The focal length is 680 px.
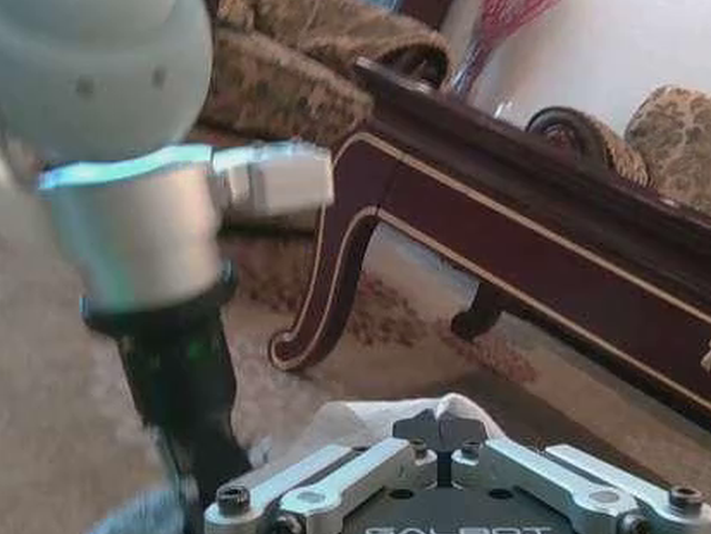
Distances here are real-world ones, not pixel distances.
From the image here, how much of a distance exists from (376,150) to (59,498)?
632 millimetres

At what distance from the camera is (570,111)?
212.4cm

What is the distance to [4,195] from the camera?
0.267 m

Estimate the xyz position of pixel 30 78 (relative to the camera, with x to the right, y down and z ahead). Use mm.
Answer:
(-114, -67, 245)

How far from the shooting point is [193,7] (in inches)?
10.91

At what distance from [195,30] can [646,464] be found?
1.447 meters

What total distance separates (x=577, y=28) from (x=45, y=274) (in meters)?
2.642

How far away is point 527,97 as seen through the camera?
310.5 centimetres

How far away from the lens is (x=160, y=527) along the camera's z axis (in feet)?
0.960

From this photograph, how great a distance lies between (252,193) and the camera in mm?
315

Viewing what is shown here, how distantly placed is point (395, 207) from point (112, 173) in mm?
768

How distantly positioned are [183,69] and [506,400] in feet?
4.222

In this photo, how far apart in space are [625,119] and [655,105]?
32.9 centimetres

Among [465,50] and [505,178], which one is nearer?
[505,178]

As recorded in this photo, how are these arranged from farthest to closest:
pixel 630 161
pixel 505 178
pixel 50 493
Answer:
1. pixel 630 161
2. pixel 505 178
3. pixel 50 493

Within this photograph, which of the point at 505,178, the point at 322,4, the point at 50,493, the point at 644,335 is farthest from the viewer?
the point at 322,4

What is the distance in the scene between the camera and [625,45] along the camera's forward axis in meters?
2.872

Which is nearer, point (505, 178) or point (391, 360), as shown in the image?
point (505, 178)

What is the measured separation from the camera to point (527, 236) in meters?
0.904

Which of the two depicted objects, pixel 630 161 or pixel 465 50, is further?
pixel 465 50

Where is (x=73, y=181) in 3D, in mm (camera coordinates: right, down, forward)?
(-109, -33, 270)

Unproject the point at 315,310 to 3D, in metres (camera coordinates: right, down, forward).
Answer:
(-0.063, 0.072, 1.108)

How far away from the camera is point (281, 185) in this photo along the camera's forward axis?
0.318 m
